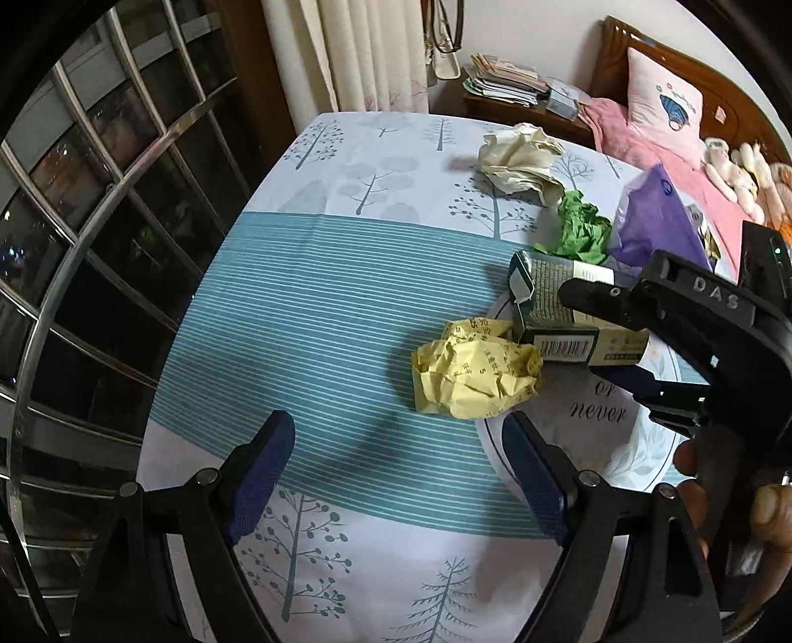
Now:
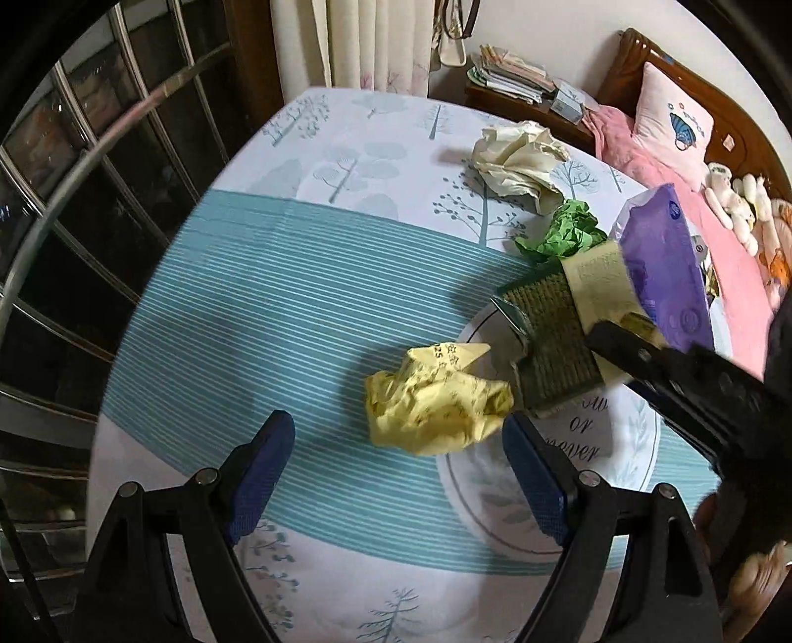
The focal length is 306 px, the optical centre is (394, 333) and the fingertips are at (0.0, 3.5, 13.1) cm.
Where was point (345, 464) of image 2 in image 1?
[391, 439]
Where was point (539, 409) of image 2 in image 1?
[566, 371]
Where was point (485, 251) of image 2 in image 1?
[500, 243]
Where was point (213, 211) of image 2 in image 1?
[248, 230]
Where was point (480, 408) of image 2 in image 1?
[515, 371]
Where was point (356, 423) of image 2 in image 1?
[401, 400]
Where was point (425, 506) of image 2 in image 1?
[470, 473]
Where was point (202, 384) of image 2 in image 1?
[253, 380]
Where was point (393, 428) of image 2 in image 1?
[436, 393]
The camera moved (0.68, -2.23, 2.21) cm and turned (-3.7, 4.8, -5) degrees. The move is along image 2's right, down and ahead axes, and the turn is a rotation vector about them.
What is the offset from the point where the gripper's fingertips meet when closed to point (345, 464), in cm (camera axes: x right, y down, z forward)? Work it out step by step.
Match in image 1: (391, 439)
Lens distortion: too large to triangulate
Estimated depth ≈ 16.2 cm
Right of the camera ≈ -2.8 cm
Down from the camera ≈ 7.5 cm
Offset = (right, down, depth) - fingertips = (-2.8, 7.5, 16.2) - (0.0, 3.5, 13.1) = (-2.8, 4.0, 3.1) cm
Would the fingertips close on that exact spot? no
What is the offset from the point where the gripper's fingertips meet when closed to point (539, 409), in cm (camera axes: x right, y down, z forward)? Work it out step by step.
Match in image 1: (566, 371)
Lens distortion: large, but it mostly cancels out here
With the camera's turn undone = (566, 371) rotated by (3.7, -4.8, 5) degrees = (530, 363)
Parallax in y = 363 - 409 = -46 px
Pixels from centre = 363 - 333 = 30 px
Depth = (focal length × move down - pixels from centre × move ahead) / parallax = (306 × (-2.23) - 30 × 2.21) / (-46) = (-682.38 - 66.3) / (-46) = -748.68 / (-46) = 16.3 cm
Right of the camera ≈ 8.6 cm
Down from the camera ≈ 4.5 cm
Offset = (right, down, depth) - fingertips = (8.6, 4.5, 16.3) - (0.0, 3.5, 13.1) = (8.6, 1.0, 3.2) cm
Would the fingertips close on that exact spot? no
